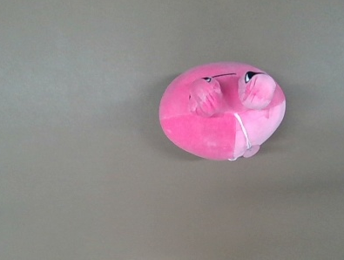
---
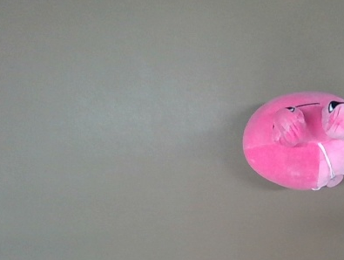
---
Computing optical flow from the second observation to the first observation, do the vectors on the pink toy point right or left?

left

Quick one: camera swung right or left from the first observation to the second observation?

left

